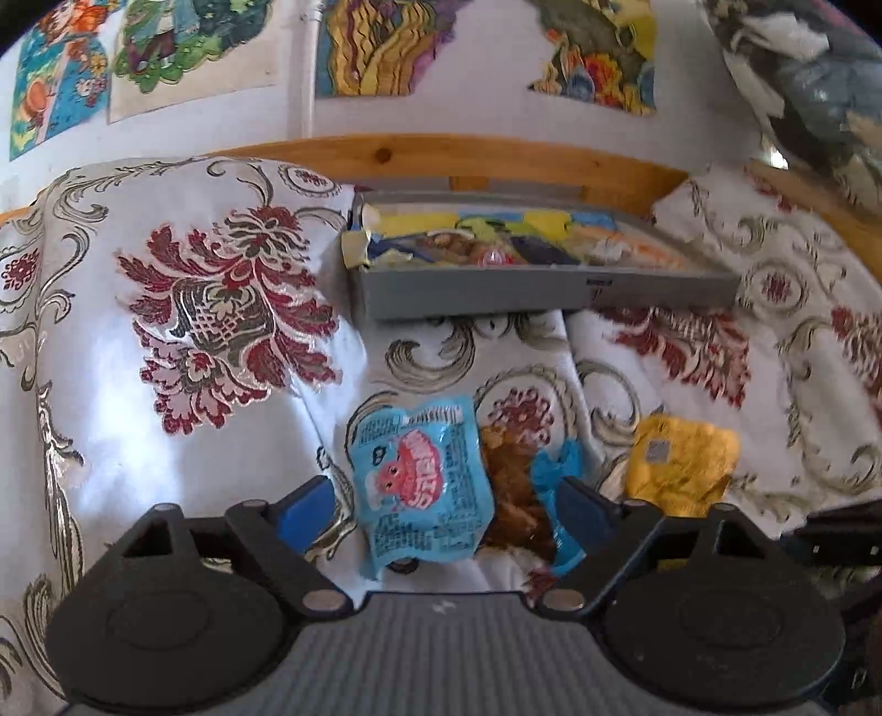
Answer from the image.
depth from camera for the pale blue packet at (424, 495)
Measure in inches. About 6.7 inches
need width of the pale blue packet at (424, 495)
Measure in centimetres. About 6.0 centimetres
